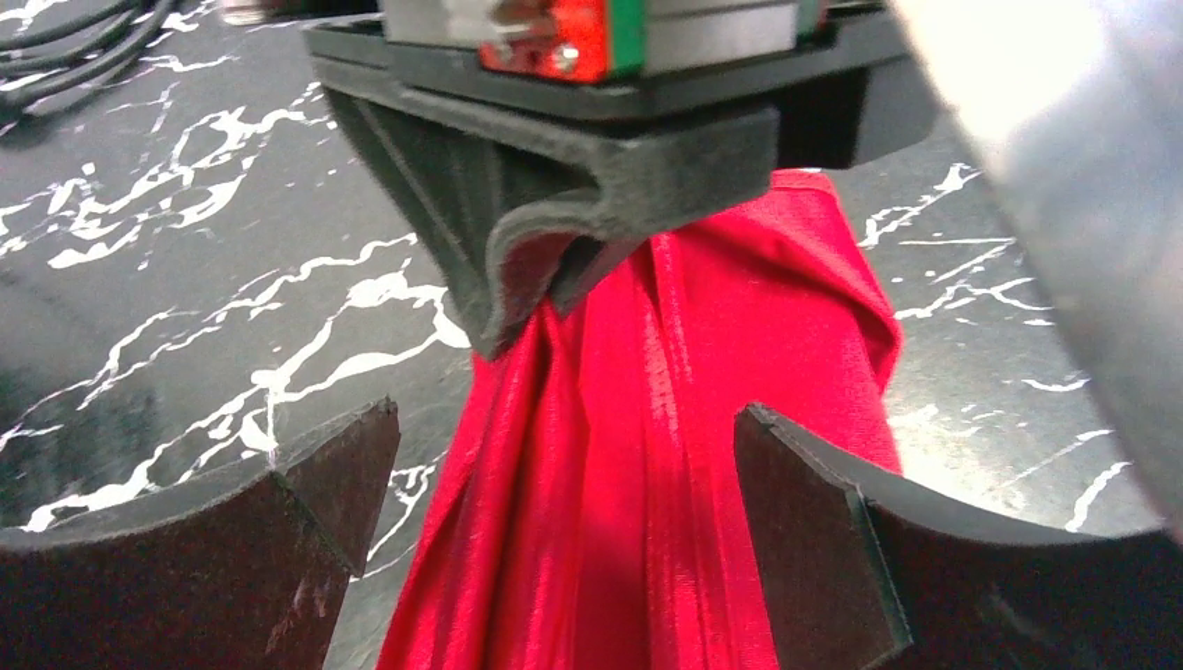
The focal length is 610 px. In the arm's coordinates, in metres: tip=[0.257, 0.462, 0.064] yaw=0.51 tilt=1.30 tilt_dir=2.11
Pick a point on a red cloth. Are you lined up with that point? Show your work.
Red cloth: pixel (629, 599)
Going straight down, the gripper lands at: (560, 412)
Error right in the picture ≈ 0.013 m
Error up in the picture ≈ -0.042 m
Picture right, in the arm's axes = (cos(yaw), sin(yaw)) = (cos(0.51), sin(0.51)) = (0.873, 0.488)
Picture up, in the arm's axes = (-sin(yaw), cos(yaw)) = (-0.488, 0.873)
Move = error right × picture right + error up × picture up = 0.013 × (0.873, 0.488) + (-0.042) × (-0.488, 0.873) = (0.032, -0.030) m
Goal = tip + move = (0.257, 0.462) + (0.032, -0.030) = (0.289, 0.432) m
Length of the move = √(0.032² + (-0.030)²) = 0.044 m
Lined up (within 0.02 m)? 0.044 ≥ 0.02, so no
